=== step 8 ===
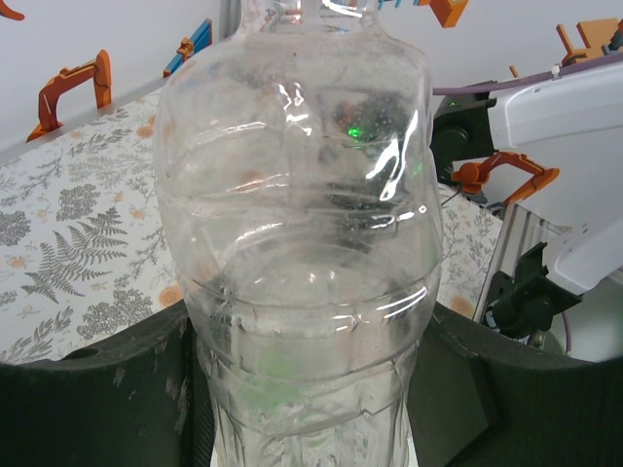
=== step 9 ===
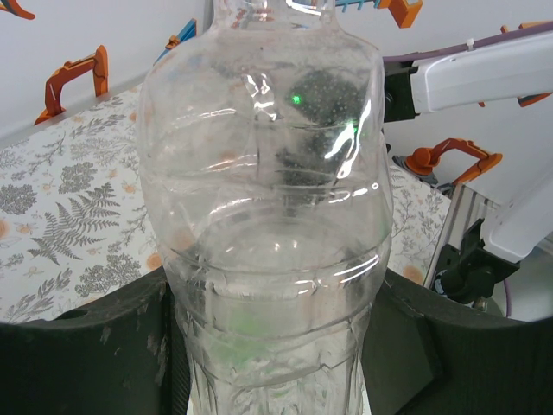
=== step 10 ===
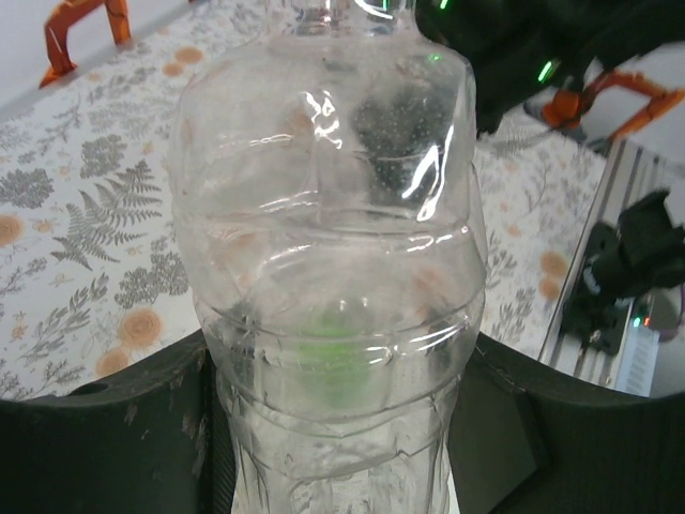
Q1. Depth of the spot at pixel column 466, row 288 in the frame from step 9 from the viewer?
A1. 514 millimeters

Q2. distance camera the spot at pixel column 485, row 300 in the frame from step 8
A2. 611 millimeters

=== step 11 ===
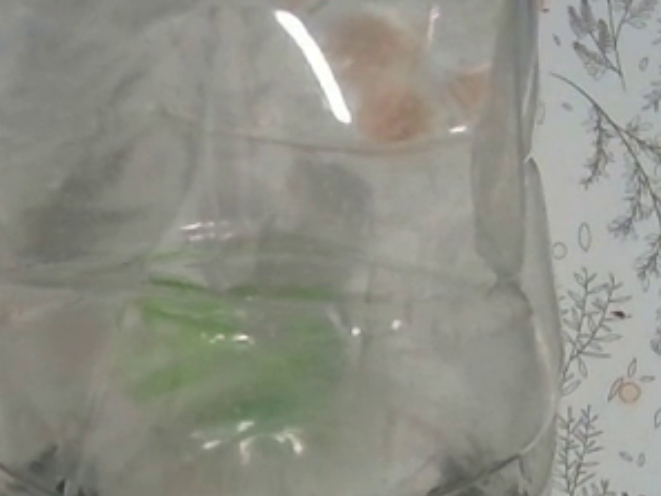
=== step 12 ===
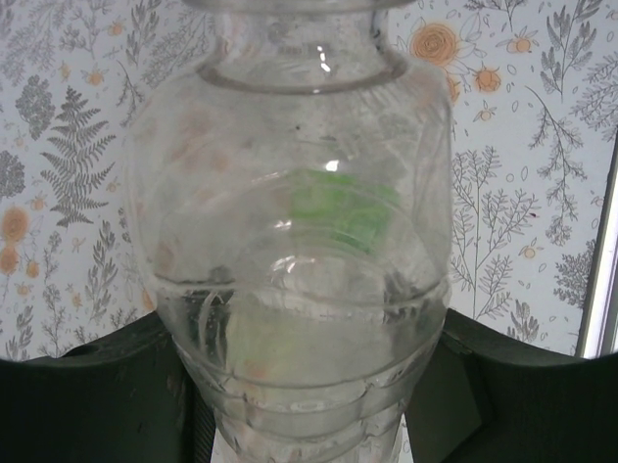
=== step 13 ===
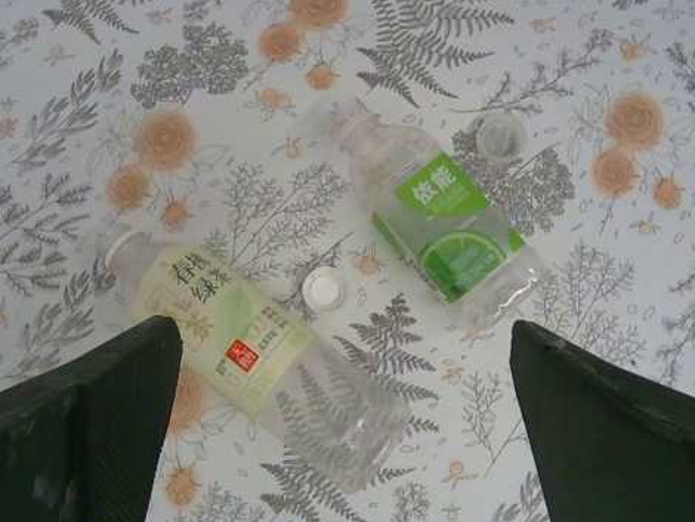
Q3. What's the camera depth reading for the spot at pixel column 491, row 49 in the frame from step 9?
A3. 327 millimeters

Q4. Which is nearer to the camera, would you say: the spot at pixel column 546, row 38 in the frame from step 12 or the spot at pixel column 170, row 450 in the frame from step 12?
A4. the spot at pixel column 170, row 450 in the frame from step 12

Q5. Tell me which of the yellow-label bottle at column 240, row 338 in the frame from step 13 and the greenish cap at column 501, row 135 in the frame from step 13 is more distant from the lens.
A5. the greenish cap

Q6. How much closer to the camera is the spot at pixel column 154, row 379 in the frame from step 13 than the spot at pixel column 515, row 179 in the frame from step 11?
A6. 244 millimeters

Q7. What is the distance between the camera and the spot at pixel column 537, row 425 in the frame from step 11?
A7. 345 millimeters

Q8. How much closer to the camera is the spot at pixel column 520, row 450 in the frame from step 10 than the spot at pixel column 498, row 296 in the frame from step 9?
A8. 556 millimeters

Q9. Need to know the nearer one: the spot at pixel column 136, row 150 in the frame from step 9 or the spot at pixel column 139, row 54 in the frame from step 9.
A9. the spot at pixel column 136, row 150 in the frame from step 9

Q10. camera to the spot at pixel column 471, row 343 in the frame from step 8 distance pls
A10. 79 millimeters

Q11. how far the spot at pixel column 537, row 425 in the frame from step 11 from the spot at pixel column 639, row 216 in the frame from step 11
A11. 93 millimeters

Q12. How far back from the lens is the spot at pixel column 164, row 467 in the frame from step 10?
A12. 73 millimeters

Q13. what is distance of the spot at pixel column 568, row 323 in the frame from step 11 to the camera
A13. 355 millimeters

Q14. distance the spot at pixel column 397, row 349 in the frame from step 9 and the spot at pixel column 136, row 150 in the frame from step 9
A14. 619 millimeters

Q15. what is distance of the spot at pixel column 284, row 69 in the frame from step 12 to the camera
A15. 338 millimeters

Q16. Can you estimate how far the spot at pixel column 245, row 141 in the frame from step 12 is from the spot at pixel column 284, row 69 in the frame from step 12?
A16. 79 millimeters

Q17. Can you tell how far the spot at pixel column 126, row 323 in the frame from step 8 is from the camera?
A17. 459 millimeters

